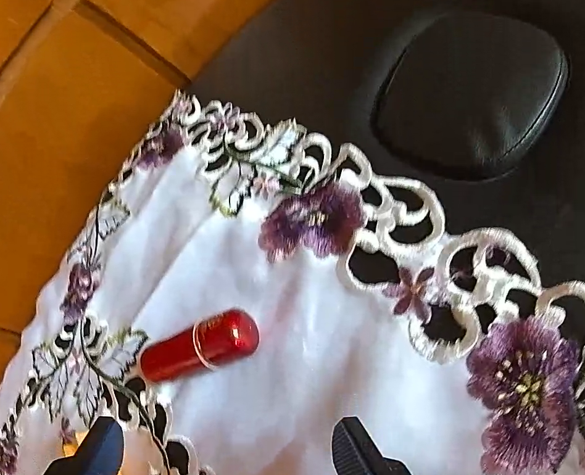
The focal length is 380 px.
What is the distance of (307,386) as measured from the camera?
162 millimetres

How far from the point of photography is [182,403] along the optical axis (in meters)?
0.192

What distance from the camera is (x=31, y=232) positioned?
1.175ft

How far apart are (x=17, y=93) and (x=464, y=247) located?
407 millimetres

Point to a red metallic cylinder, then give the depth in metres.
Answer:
(201, 345), 0.175 metres

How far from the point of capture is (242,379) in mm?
181

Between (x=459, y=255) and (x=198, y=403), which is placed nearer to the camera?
(x=459, y=255)

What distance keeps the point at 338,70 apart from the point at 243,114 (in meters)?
0.080

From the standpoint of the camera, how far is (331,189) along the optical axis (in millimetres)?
206

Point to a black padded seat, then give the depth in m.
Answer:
[469,92], 0.196 m

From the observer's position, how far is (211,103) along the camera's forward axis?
31.3 cm

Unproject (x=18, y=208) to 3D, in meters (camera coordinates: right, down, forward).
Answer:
(-0.293, -0.047, 0.338)

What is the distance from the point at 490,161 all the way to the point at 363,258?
86mm

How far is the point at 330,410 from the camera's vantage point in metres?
0.151

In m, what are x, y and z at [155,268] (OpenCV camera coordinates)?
(-0.096, 0.020, 0.255)

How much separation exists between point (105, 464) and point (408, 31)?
30.5 cm

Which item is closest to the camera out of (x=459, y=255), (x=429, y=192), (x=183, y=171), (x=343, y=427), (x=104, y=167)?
(x=343, y=427)

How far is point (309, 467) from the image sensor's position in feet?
0.462

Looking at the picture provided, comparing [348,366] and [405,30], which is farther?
[405,30]
